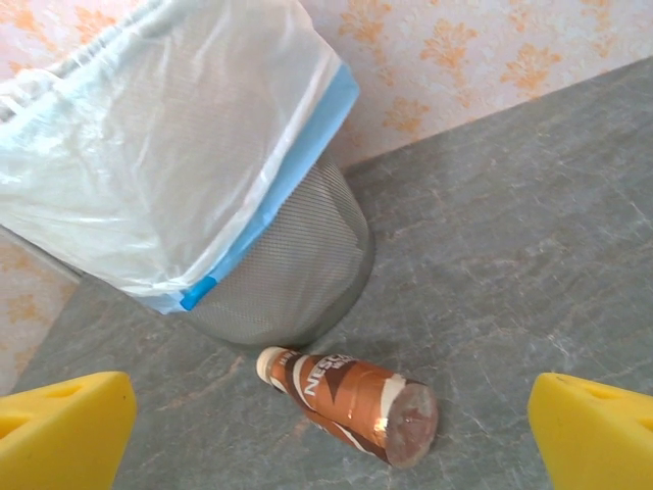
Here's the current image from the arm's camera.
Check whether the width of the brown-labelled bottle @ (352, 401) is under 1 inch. Nope.
